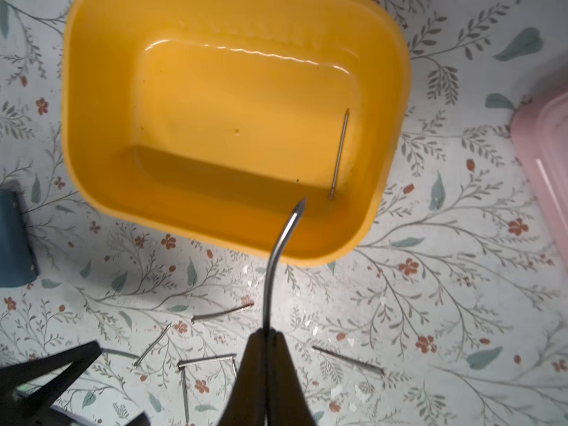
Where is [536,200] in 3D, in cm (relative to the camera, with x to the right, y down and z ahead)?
(21.0, -1.0, 21.3)

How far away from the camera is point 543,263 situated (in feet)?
0.72

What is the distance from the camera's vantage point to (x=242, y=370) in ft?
0.24

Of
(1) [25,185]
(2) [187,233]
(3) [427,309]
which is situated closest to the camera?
(2) [187,233]

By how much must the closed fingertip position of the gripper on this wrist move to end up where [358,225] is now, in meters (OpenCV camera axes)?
(0.057, -0.041, 0.074)

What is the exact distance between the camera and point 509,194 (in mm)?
213

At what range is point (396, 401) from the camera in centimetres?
26.0

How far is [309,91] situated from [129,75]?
0.17 meters

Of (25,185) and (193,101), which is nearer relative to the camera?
(193,101)

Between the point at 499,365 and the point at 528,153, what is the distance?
18.4 cm

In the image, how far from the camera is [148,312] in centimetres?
27.6

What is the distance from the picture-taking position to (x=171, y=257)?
260mm

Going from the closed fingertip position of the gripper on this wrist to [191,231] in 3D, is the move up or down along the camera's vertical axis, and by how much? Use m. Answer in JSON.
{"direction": "up", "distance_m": 0.036}

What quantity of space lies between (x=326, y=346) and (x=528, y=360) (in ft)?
0.59

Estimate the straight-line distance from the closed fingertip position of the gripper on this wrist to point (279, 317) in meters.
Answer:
0.17

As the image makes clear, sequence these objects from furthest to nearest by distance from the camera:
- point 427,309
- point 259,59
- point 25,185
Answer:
point 25,185 > point 427,309 > point 259,59

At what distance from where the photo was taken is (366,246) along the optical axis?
9.23 inches

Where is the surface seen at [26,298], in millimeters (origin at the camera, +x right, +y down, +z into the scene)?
(-339, 105, 294)

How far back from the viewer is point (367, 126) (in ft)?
0.67

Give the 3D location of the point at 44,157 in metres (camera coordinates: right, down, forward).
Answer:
(-0.274, -0.059, 0.255)

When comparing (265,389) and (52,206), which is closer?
(265,389)

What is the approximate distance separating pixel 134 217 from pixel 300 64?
7.24 inches

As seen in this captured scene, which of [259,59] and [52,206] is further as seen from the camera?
[52,206]

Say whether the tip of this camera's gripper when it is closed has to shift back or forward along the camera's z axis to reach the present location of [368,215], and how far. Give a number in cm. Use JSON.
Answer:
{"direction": "forward", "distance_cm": 6.7}

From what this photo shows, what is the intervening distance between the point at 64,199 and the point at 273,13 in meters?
0.29

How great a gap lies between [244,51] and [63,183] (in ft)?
0.81

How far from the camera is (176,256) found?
259mm
